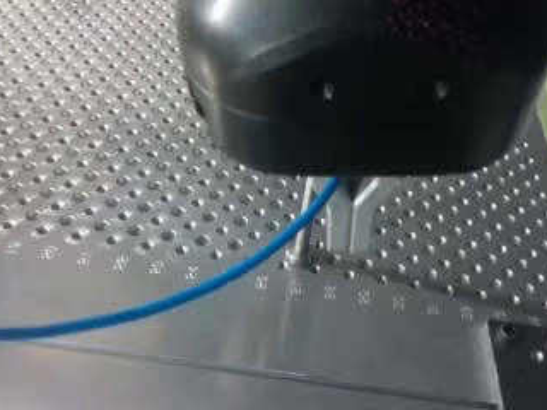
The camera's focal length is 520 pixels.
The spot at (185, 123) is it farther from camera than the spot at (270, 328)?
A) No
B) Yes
B
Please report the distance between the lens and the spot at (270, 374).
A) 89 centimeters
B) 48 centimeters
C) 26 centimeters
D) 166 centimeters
C
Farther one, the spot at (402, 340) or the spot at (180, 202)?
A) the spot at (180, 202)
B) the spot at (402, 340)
A
